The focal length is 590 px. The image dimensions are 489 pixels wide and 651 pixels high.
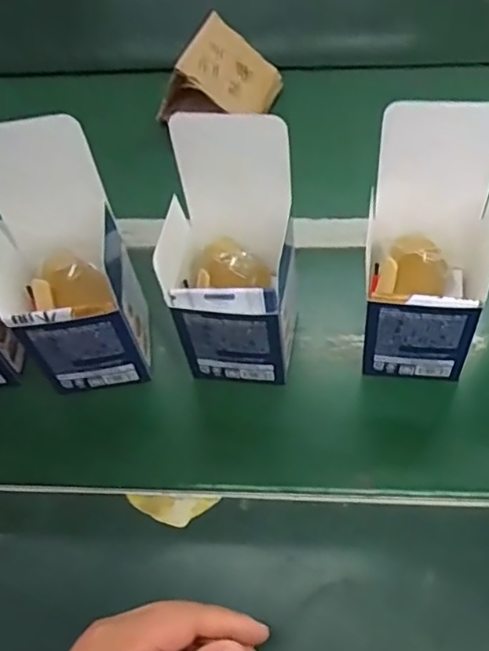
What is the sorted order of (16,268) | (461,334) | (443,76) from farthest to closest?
(443,76), (16,268), (461,334)

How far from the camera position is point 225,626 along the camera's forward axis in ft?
1.018

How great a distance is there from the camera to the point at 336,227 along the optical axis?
596 mm

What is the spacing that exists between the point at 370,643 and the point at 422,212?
1.026 ft

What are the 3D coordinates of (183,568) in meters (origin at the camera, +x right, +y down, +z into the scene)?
(-0.044, 0.175, 0.409)

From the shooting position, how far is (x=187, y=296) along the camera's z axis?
442mm

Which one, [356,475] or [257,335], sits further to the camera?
[356,475]

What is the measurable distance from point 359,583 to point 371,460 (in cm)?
14.5

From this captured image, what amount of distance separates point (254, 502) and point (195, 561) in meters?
0.061

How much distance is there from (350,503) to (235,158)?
0.848 feet

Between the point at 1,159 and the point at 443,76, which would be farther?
the point at 443,76

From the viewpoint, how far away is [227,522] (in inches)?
16.53

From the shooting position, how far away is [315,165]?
0.792 meters

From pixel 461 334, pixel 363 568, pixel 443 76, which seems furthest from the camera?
pixel 443 76

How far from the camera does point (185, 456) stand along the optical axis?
53.8 cm

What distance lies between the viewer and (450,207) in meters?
0.447

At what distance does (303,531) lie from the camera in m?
0.407

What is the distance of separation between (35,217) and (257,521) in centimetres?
28.4

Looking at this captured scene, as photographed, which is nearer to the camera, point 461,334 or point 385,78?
point 461,334

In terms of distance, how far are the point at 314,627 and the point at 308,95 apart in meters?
0.609

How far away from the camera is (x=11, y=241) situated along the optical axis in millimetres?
481

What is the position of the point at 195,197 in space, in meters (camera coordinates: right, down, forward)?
(-0.035, -0.091, 0.458)

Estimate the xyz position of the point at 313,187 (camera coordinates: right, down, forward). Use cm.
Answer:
(9.3, -17.7, 80.8)
